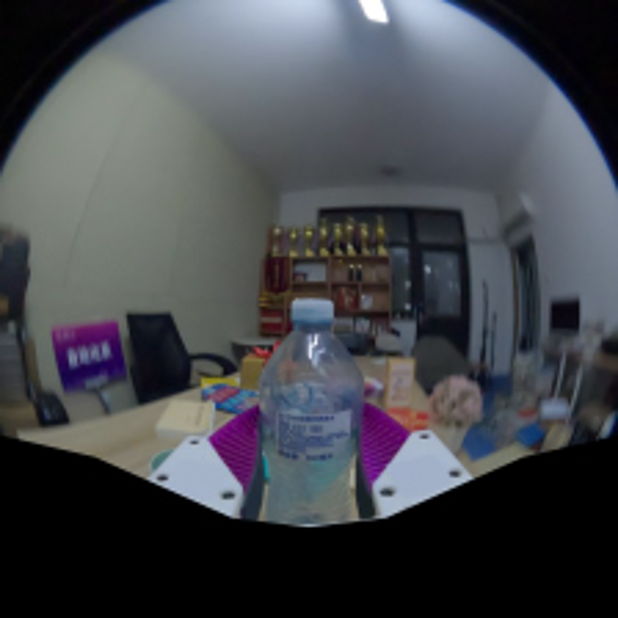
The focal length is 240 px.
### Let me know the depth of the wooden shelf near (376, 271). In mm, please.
approx. 3233mm

